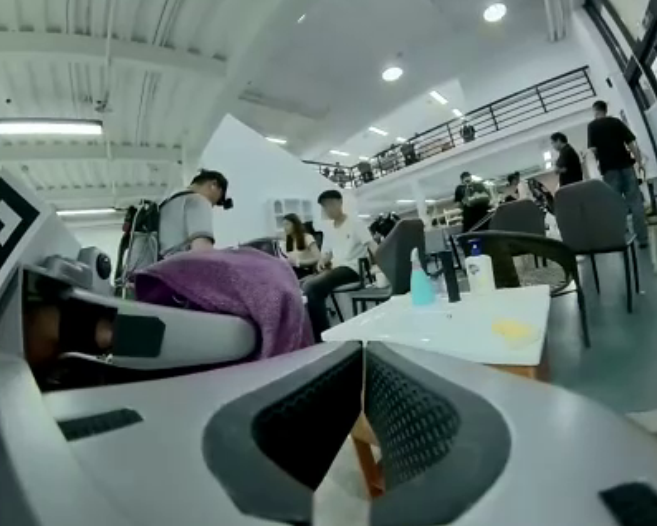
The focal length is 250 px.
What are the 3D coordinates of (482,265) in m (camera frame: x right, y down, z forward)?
(0.464, 0.019, 0.675)

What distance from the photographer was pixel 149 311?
0.399ft

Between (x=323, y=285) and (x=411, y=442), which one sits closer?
(x=411, y=442)

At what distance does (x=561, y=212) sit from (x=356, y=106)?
19.265 ft

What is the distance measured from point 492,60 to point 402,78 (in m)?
2.29

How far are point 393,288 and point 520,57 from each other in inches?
255.82

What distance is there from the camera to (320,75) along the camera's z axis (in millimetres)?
4560

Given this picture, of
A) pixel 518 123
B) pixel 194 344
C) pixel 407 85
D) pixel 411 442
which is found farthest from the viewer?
pixel 407 85

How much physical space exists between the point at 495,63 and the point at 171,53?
21.246 feet

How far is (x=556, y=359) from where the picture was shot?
0.86 m

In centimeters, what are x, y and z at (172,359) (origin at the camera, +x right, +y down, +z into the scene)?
(-8.6, 5.5, 12.9)

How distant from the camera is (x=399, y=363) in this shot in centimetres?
8.6

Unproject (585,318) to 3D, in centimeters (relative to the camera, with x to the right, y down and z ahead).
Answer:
(122.9, 32.9, 85.4)

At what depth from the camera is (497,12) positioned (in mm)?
2709

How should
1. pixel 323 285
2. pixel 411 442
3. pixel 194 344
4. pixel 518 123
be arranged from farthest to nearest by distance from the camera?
pixel 518 123 > pixel 323 285 > pixel 194 344 > pixel 411 442

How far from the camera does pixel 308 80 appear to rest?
4659 mm

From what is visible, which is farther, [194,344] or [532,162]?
[532,162]

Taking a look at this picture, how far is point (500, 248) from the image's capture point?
78.9cm

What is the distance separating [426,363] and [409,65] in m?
6.52

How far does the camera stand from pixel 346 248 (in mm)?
2042

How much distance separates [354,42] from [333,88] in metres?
1.38

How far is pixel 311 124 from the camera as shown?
591.2cm

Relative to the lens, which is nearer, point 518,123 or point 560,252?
point 560,252
